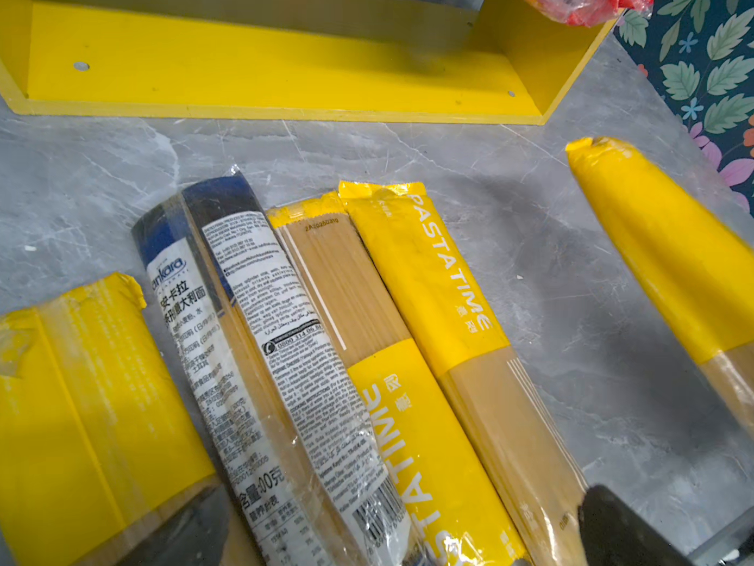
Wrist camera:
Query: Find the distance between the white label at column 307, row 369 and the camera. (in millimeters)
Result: 205 mm
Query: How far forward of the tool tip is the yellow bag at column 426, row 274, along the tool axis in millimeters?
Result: 189 mm
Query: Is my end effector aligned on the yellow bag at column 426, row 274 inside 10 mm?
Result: no
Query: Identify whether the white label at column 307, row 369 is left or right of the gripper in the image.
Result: left
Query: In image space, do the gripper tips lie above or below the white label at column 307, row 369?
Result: below
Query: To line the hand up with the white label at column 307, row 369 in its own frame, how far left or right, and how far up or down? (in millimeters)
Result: 54 mm left, then 37 mm down
